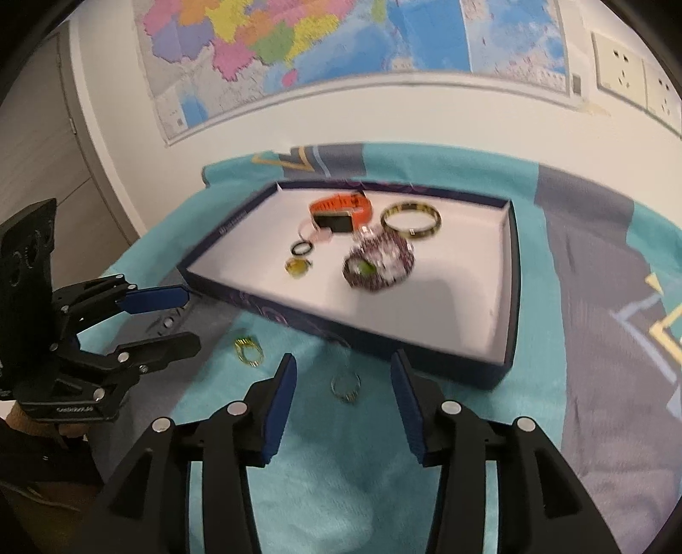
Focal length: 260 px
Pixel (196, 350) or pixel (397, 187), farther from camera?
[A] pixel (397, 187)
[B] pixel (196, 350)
A
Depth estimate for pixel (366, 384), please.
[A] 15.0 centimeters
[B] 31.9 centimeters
A
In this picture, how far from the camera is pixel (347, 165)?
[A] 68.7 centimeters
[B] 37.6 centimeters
B
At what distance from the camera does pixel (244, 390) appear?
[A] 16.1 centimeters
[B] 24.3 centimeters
A
